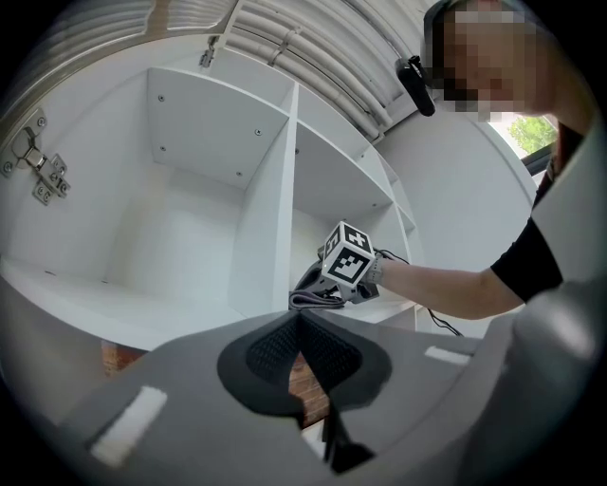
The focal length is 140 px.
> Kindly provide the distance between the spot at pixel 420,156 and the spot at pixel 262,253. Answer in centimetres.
The distance is about 144.5 centimetres.
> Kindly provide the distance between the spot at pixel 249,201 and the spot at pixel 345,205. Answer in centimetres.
The distance is about 31.2 centimetres.
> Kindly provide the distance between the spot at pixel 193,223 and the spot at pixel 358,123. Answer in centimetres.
The distance is about 136.9 centimetres.
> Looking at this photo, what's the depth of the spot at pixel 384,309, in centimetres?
It's about 21.7 centimetres away.
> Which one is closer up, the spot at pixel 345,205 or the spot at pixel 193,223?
The spot at pixel 193,223 is closer to the camera.
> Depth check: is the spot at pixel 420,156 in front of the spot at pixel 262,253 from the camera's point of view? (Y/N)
N
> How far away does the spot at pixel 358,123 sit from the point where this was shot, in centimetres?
Somewhere near 95.2 centimetres.
